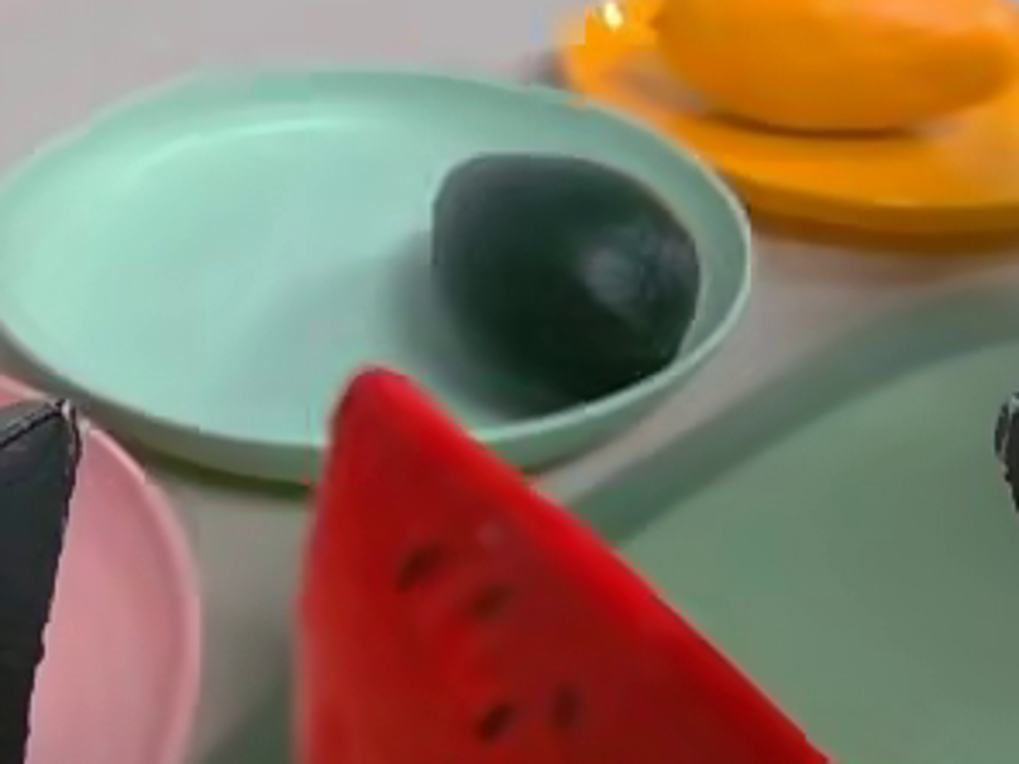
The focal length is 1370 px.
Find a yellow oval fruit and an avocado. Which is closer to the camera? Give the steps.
Yellow oval fruit: at (807, 36), depth ≈ 41.0 cm
Avocado: at (569, 270), depth ≈ 29.1 cm
Depths: 29.1 < 41.0
Closer to the camera: avocado
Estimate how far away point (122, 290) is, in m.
0.346
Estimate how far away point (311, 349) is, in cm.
32.8
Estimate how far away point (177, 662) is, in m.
0.211
